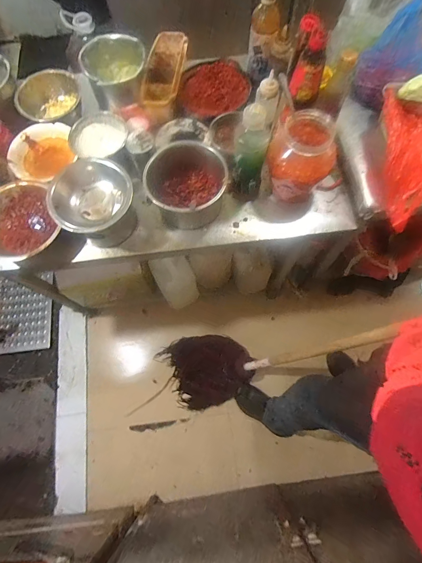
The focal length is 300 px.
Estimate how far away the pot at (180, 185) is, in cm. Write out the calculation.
Opposite edges: (185, 140), (185, 230)
True span ~ 20.5 cm
Span in pixels = 230 - 140 = 90 px
Depth = focal length * true span / span in pixels = 300 * 20.5 / 90 = 68.3 cm
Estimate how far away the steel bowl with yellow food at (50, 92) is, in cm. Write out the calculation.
Opposite edges: (14, 95), (80, 95)
True span ~ 17.0 cm
Span in pixels = 80 - 14 = 66 px
Depth = focal length * true span / span in pixels = 300 * 17.0 / 66 = 77.3 cm
